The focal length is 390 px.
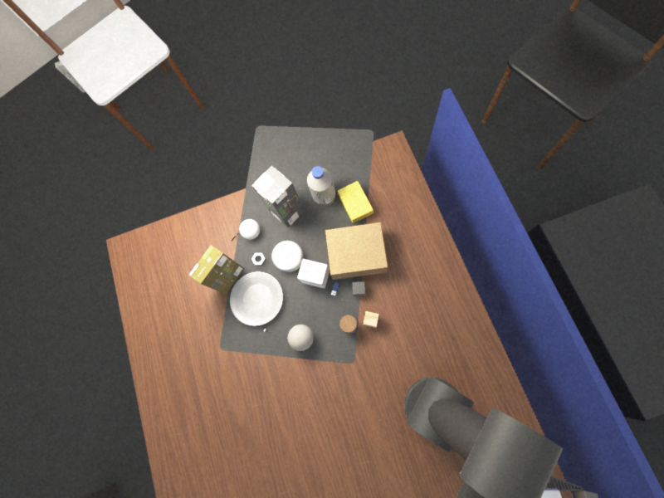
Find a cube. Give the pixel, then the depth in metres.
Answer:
(358, 289), 1.042 metres

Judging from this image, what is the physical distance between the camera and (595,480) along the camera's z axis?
103.6 centimetres

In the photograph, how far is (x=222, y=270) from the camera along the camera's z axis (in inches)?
39.48

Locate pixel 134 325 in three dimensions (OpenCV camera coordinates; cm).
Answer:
(-55.4, 21.6, 111.0)

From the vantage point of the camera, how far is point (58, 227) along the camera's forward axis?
88.23 inches

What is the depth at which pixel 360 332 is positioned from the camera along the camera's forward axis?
1046 mm

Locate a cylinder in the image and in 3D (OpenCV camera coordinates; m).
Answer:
(348, 324), at (0.041, 0.191, 1.001)

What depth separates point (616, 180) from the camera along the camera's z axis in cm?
200.4

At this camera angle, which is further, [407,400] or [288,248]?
[288,248]

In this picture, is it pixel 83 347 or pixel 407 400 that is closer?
pixel 407 400

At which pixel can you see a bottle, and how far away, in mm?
(321,186), 1036 mm

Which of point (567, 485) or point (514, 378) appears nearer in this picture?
point (567, 485)

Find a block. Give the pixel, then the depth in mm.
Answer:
(314, 273), 1026 mm

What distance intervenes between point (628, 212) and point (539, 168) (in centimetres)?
47.6

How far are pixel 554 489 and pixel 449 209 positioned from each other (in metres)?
0.867

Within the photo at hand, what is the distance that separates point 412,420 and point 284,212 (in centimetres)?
59.0

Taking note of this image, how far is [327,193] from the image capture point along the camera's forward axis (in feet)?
3.524

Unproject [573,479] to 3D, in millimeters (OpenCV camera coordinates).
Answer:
(721, 686, 1176)

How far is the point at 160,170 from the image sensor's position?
2.273 metres

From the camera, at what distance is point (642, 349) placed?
1.570 metres

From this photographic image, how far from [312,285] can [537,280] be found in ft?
1.852
